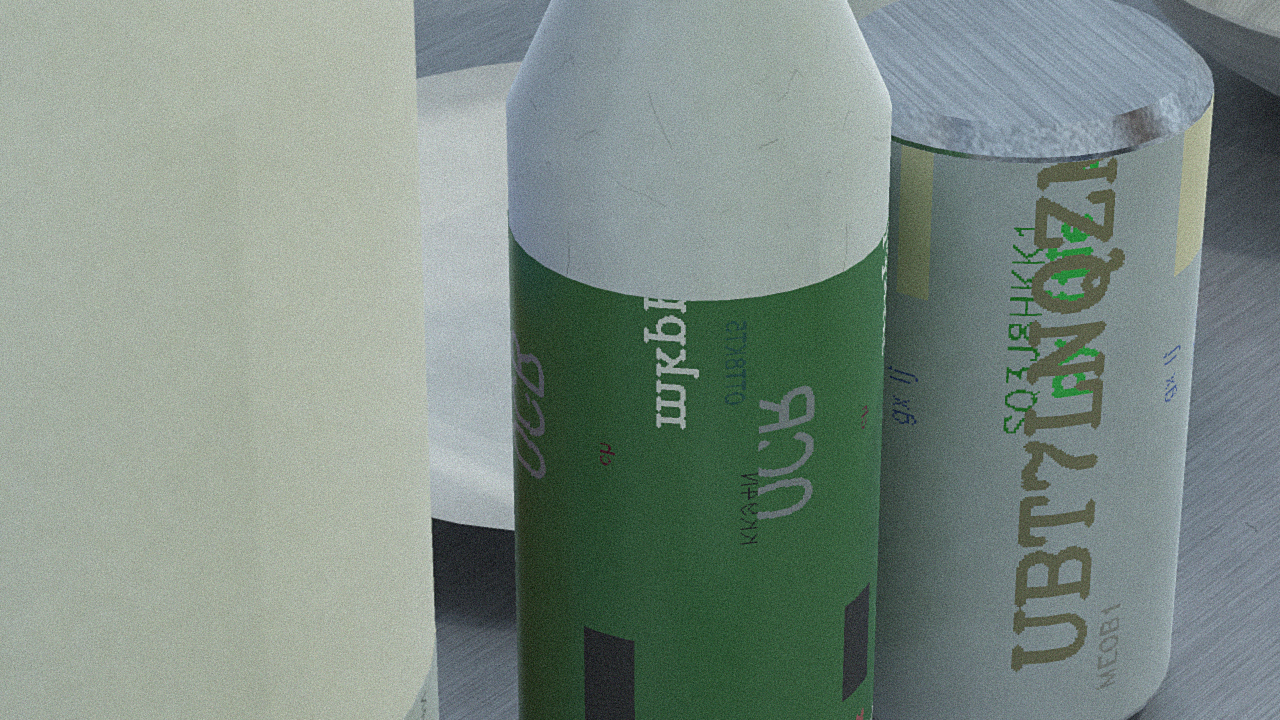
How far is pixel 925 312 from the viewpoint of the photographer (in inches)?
23.85

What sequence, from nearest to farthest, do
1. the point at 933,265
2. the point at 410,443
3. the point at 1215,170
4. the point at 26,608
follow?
the point at 26,608, the point at 410,443, the point at 933,265, the point at 1215,170

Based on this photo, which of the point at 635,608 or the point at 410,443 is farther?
the point at 635,608

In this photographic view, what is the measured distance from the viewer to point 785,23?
54.5cm

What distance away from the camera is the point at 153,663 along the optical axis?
34.9 centimetres

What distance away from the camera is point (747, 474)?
567 millimetres

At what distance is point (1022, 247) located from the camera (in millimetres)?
596

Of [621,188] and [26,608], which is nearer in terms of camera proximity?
[26,608]

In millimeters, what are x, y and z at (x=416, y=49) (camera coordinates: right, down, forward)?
(-56, -78, 923)

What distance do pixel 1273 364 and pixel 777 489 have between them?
23.4 centimetres

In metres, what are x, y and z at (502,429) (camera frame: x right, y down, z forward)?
(-0.028, 0.014, 0.743)

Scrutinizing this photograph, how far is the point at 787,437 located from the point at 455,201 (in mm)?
279

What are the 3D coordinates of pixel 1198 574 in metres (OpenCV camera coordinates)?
(0.107, 0.041, 0.701)

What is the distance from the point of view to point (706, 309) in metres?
0.552

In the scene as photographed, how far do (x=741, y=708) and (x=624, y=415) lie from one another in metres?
0.056

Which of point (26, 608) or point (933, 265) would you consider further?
point (933, 265)

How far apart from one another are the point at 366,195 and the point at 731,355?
21.2cm

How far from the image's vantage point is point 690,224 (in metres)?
0.546

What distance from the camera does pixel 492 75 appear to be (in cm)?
87.3

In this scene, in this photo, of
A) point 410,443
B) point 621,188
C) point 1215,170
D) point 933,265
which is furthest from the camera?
point 1215,170

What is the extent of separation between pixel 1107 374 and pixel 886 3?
31.1 centimetres

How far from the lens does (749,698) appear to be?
0.587 m

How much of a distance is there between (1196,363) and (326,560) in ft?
1.452
